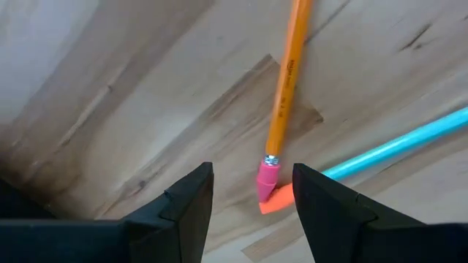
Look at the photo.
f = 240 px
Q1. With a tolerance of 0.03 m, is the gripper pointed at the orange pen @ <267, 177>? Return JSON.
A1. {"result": true}

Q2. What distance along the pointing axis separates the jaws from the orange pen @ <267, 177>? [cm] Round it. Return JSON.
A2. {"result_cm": 2}

